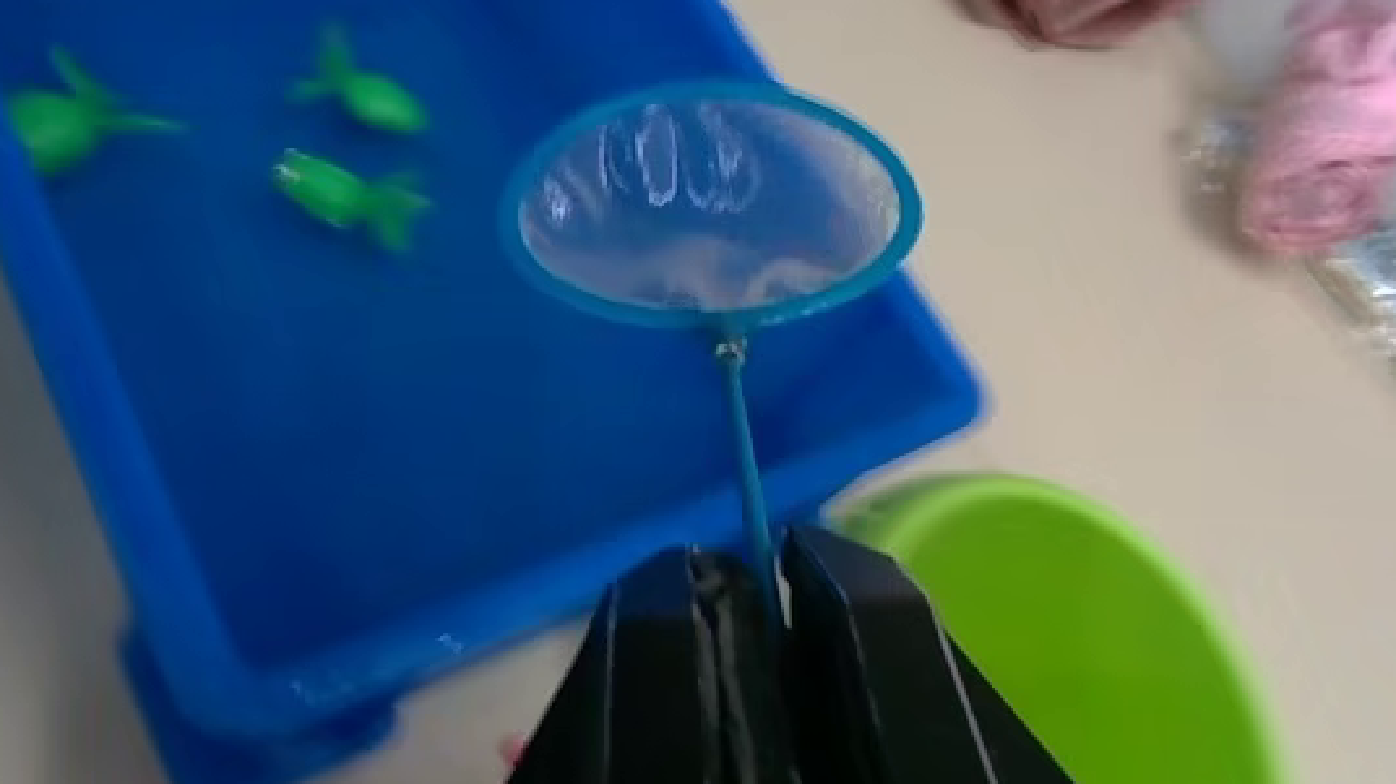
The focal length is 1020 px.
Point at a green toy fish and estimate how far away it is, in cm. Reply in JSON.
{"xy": [373, 97], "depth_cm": 30.1}
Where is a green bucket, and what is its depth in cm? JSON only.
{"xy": [1040, 545], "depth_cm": 23.7}
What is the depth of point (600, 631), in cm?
7.3
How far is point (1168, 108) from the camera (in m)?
0.580
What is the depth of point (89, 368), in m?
0.173
